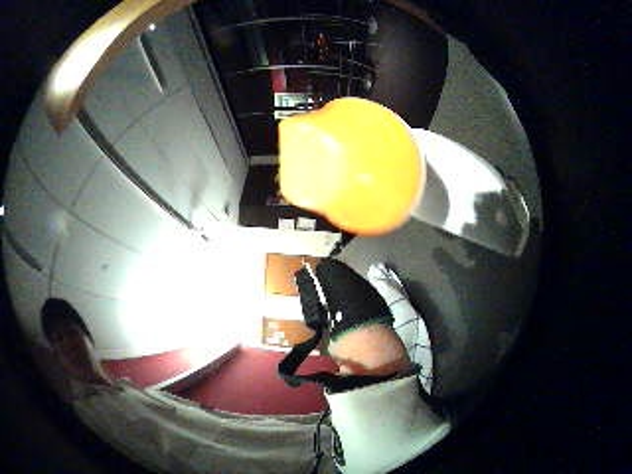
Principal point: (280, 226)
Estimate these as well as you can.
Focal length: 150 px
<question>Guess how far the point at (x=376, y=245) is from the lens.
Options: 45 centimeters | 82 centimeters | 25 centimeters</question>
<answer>45 centimeters</answer>
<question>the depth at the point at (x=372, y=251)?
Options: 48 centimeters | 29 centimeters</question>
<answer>48 centimeters</answer>
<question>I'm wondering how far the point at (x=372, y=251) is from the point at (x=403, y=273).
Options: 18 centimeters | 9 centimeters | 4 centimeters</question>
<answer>18 centimeters</answer>
